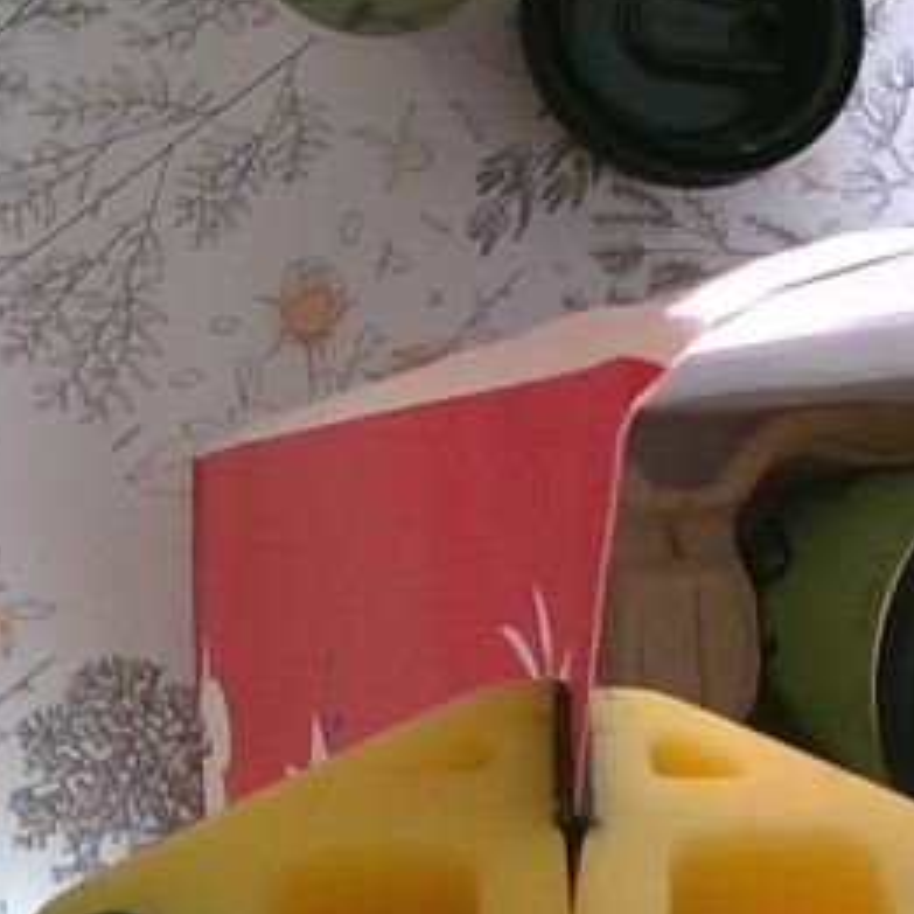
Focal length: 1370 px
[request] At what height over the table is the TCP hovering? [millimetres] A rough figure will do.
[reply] The drop is 240mm.
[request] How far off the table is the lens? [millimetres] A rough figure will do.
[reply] The camera is at 332mm.
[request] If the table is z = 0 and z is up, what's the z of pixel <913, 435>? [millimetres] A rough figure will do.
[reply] It's 67mm up.
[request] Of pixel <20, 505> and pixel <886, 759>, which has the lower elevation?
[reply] It's pixel <20, 505>.
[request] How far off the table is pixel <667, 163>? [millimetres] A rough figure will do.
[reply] Its height is 26mm.
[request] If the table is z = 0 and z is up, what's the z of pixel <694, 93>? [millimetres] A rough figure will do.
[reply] It's 16mm up.
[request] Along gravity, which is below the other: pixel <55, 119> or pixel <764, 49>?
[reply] Pixel <55, 119> is lower.
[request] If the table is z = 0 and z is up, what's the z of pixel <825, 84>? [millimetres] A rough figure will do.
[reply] Its height is 37mm.
